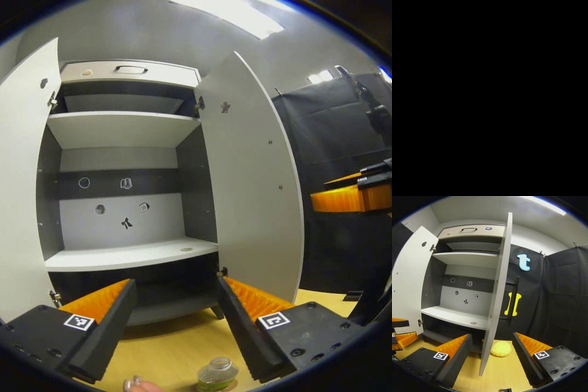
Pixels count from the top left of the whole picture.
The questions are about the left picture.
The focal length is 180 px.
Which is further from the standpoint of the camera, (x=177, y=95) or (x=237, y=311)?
(x=177, y=95)

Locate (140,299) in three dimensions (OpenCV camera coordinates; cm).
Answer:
(-17.4, 39.9, 46.9)

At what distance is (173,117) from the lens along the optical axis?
19.71 inches

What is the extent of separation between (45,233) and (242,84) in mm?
684

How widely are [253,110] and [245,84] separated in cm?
9.0

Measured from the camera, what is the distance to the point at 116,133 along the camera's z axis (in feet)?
1.754

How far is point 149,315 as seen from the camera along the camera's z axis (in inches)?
14.67

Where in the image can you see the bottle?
(216,373)

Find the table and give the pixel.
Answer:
[165, 349]

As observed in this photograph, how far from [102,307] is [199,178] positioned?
0.534 meters

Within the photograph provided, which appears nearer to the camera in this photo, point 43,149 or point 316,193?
point 43,149

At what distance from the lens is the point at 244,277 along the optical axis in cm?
38.5

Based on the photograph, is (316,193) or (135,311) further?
(316,193)

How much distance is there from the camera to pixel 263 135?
0.323 meters

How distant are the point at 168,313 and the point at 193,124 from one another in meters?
0.689

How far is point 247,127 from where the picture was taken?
14.09 inches

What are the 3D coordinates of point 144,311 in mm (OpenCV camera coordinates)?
(-142, 390, 395)

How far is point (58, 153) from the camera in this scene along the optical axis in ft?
1.614

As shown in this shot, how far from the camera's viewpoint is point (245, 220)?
0.390m
